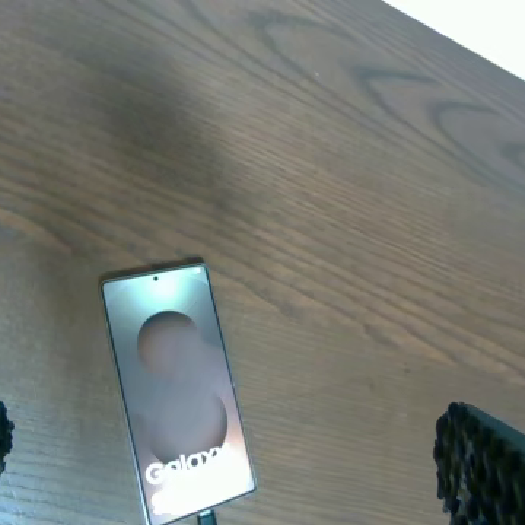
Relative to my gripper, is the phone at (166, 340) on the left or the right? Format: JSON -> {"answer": "left"}
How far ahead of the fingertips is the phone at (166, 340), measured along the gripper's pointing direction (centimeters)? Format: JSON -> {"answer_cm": 19.6}
